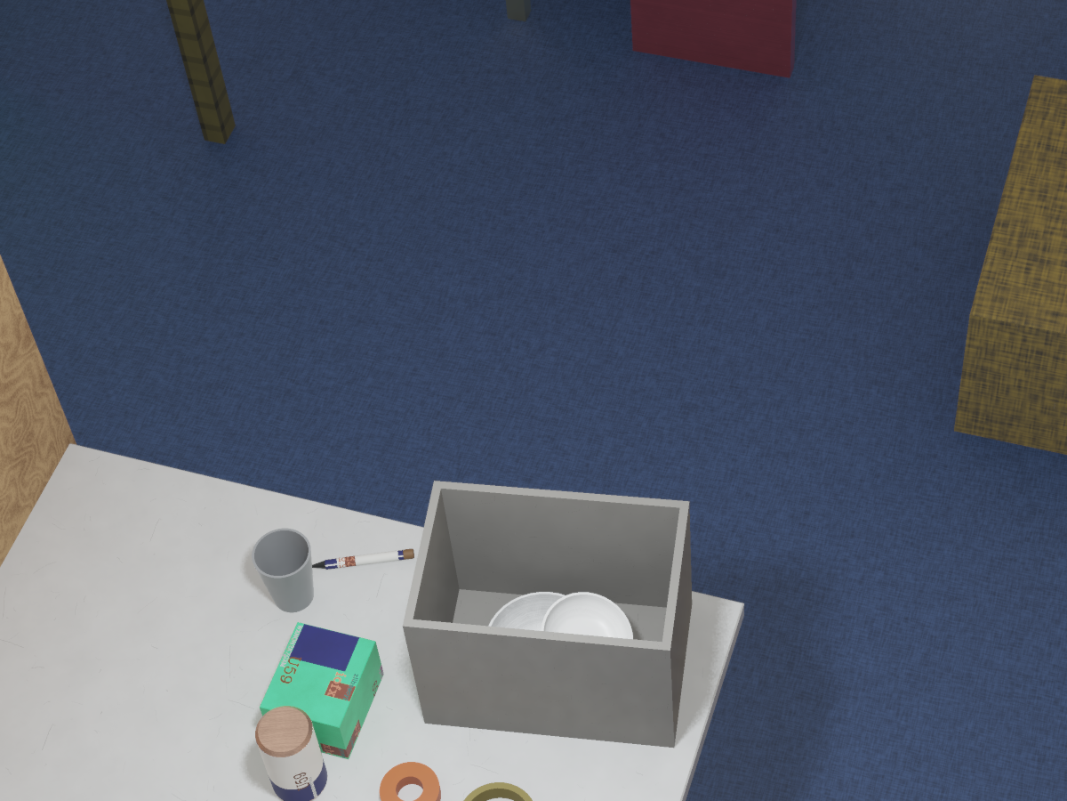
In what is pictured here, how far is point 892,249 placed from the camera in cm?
379.3

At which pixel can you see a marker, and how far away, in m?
(365,559), 2.702 m

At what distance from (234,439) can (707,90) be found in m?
1.147

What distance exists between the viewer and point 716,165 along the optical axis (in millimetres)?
3948

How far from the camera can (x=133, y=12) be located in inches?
170.32

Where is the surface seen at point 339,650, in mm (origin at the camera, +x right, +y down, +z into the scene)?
(-231, 296, 2545)

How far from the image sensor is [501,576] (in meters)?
2.636

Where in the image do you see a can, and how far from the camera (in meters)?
[291,754], 2.418 meters

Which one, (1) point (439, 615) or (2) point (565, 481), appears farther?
(2) point (565, 481)

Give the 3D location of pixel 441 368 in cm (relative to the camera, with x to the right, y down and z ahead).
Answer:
(-15.9, -5.6, 370.3)

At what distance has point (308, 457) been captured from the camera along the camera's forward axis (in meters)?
3.604

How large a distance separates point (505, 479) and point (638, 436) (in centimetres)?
23.6

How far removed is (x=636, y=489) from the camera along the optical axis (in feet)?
11.537

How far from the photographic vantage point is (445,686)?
2.486 metres

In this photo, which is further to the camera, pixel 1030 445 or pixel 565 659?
pixel 1030 445

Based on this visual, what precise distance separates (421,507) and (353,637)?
97.6cm

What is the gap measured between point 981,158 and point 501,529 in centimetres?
171.0

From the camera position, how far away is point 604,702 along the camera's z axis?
246.1 cm

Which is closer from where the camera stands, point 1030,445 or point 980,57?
point 1030,445
